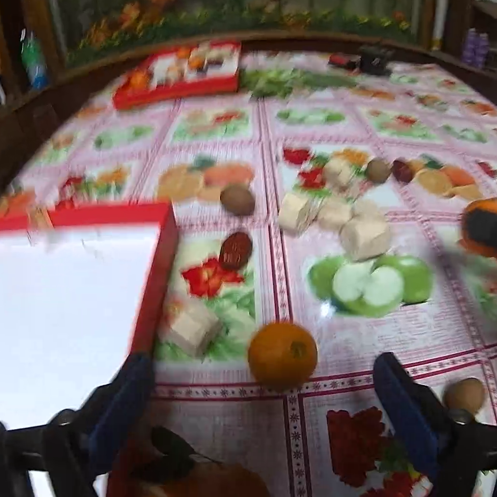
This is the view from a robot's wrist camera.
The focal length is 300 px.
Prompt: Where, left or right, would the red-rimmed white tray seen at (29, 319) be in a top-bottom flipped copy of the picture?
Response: left

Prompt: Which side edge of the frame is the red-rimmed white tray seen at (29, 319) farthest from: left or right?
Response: right

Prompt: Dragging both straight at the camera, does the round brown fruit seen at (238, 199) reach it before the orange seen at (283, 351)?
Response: no

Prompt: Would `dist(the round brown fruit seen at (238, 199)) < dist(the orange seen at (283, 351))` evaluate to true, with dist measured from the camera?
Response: no

